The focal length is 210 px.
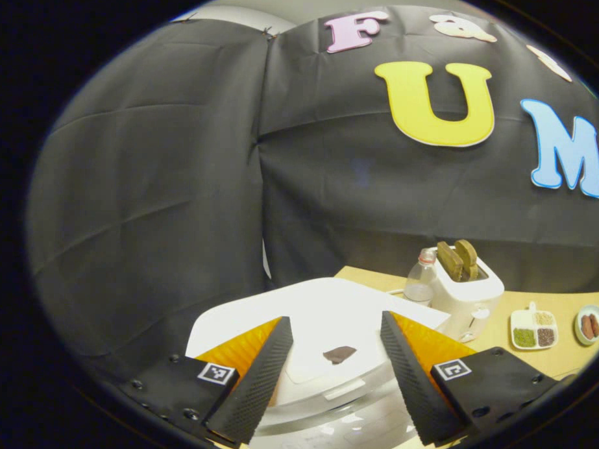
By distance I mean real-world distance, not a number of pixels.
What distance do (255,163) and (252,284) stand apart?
1.462 feet

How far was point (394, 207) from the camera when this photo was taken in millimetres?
468

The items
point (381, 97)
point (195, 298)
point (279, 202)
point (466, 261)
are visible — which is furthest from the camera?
point (279, 202)

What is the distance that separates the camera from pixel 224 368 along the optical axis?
0.232 ft

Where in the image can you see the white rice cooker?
(315, 316)

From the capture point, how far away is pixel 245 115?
22.66 inches

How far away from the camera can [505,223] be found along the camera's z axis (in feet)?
0.975

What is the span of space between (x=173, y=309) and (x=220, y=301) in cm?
16.1

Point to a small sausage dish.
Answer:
(590, 324)

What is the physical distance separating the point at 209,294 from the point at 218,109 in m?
0.614

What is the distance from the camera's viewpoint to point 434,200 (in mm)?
401

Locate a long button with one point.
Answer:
(344, 388)

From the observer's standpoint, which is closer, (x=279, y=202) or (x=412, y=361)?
(x=412, y=361)

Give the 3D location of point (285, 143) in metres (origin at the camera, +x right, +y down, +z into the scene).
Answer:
(-0.055, -0.296, 0.627)

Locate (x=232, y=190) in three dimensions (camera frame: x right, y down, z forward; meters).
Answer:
(-0.203, -0.113, 0.586)

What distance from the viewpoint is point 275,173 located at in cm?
66.6

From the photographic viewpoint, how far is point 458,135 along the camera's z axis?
313 millimetres

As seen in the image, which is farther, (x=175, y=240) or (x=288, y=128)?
(x=288, y=128)

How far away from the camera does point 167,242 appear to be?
449 millimetres

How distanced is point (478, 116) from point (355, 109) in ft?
1.049
